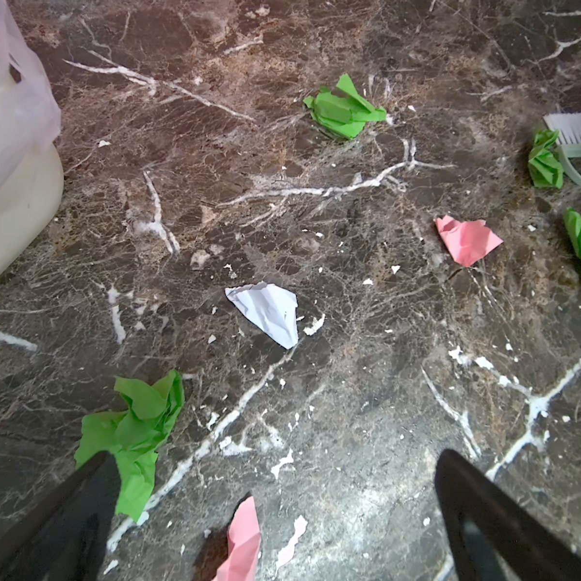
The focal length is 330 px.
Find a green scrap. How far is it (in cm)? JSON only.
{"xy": [129, 433], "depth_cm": 19.0}
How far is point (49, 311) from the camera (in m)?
0.23
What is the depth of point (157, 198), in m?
0.26
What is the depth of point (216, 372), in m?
0.24
